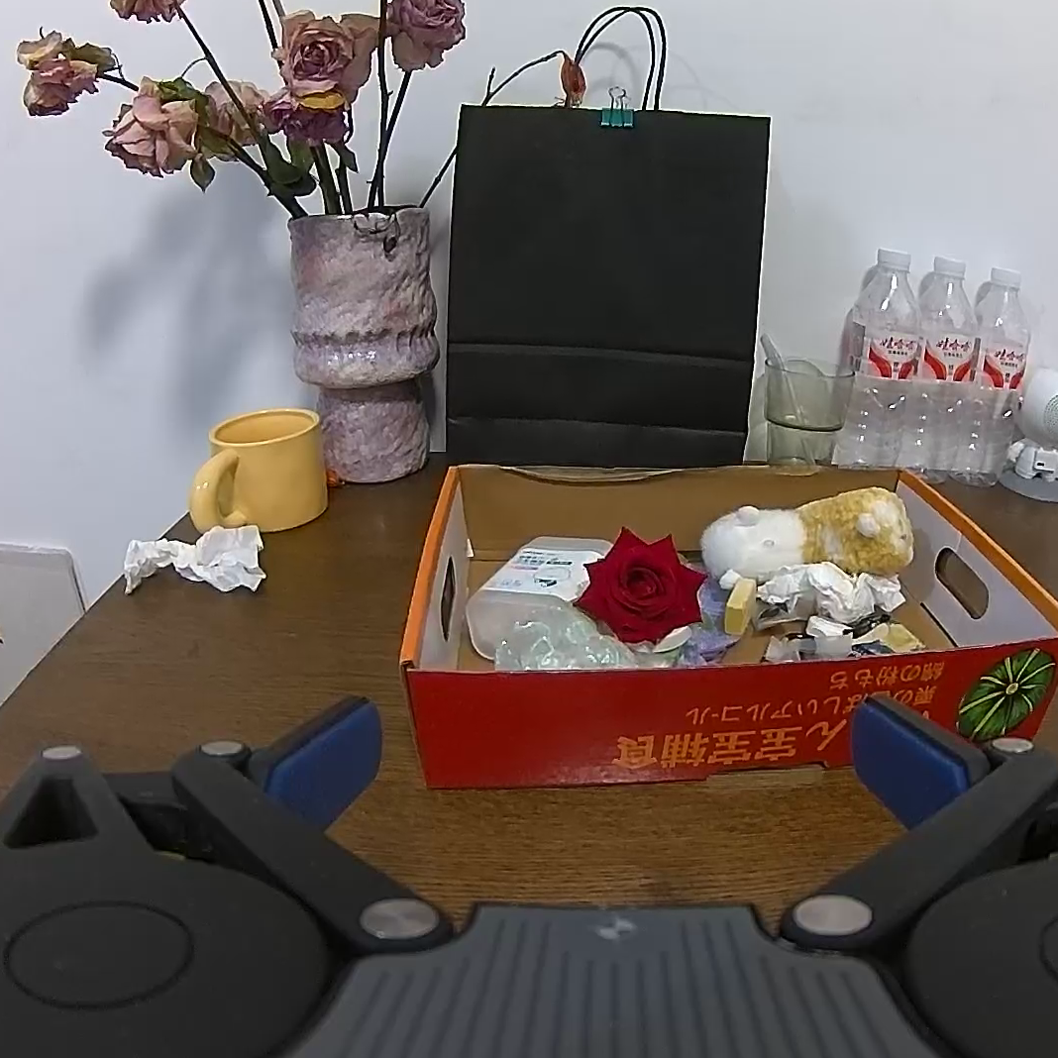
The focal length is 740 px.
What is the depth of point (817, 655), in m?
0.405
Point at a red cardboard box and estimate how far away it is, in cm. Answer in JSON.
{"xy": [722, 730], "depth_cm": 31.4}
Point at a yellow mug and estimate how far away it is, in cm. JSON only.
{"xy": [266, 473], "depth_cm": 52.3}
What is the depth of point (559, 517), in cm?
51.0
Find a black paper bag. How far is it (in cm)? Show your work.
Pixel: (608, 284)
Endpoints: (447, 275), (759, 294)
Size in pixels = √((759 − 447)² + (294 − 275)²) = 313 px
True size ≈ 25.2 cm
Depth = focal length × true size / size in pixels = 740 × 25.2 / 313 = 59.6 cm
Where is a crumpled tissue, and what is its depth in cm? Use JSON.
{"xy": [197, 559], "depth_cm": 46.7}
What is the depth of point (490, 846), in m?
0.289
